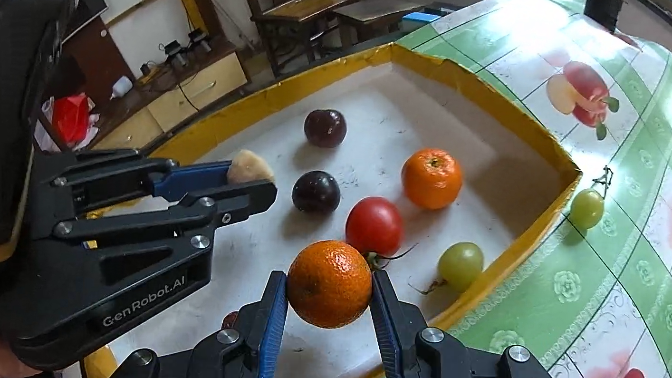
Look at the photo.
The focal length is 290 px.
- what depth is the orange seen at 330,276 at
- ~0.104 m
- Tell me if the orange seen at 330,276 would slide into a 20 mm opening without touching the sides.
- no
